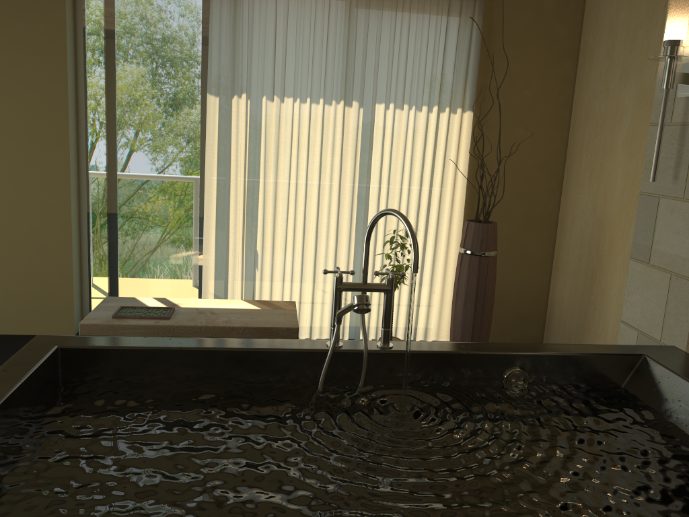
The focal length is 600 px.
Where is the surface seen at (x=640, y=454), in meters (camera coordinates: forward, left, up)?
(1.56, -0.77, -0.54)

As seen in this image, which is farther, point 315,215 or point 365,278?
point 315,215

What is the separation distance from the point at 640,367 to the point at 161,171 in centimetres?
314

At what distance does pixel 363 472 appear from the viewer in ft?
4.60

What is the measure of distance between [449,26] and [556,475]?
3.11m

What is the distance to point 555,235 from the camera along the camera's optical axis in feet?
13.9

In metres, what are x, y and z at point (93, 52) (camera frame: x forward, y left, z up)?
(3.82, 1.61, 1.26)

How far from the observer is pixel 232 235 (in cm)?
394

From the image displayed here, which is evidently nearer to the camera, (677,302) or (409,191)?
(677,302)

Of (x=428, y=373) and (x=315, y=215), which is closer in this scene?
(x=428, y=373)

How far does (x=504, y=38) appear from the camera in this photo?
3.94m

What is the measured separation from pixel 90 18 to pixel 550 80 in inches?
119

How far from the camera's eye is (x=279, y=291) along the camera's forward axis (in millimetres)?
4064

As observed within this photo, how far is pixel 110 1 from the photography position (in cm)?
378

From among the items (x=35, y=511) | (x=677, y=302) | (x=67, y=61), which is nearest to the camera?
(x=35, y=511)

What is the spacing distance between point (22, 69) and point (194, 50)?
1.03 m

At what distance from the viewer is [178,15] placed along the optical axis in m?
3.84

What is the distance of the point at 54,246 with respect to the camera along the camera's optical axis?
12.7 ft

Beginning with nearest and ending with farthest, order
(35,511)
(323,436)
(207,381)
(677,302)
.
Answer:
1. (35,511)
2. (323,436)
3. (207,381)
4. (677,302)

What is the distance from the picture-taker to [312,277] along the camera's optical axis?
407 cm

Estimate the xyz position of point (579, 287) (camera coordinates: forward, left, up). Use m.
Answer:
(3.89, -1.53, -0.25)

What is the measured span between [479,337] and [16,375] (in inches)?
99.1

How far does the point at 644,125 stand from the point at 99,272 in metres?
3.53
